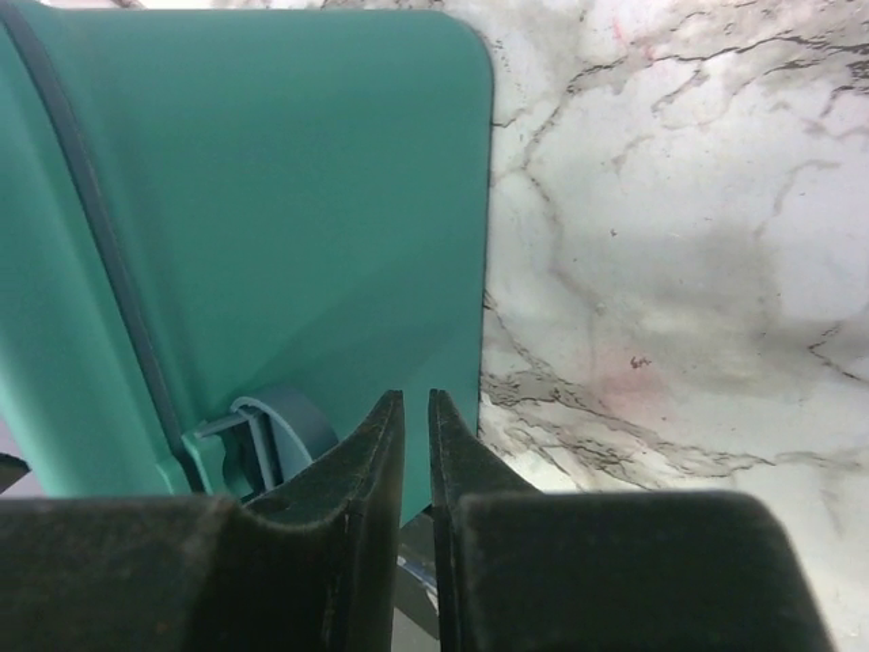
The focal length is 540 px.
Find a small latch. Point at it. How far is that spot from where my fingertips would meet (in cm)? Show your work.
Where the fingertips would meet: pixel (416, 399), depth ≈ 14.9 cm
Small latch: pixel (273, 433), depth ≈ 14.0 cm
Forward = object depth - fingertip depth = 14.0 - 14.9 = -0.9 cm
Right of the fingertips ≈ -3.7 cm
Down from the fingertips ≈ 0.8 cm
Total distance = sqrt(forward^2 + right^2 + down^2) = sqrt((-0.9)^2 + (-3.7)^2 + 0.8^2) = 3.9 cm
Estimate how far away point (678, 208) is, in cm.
15.0
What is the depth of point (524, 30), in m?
0.162
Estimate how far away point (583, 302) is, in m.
0.185
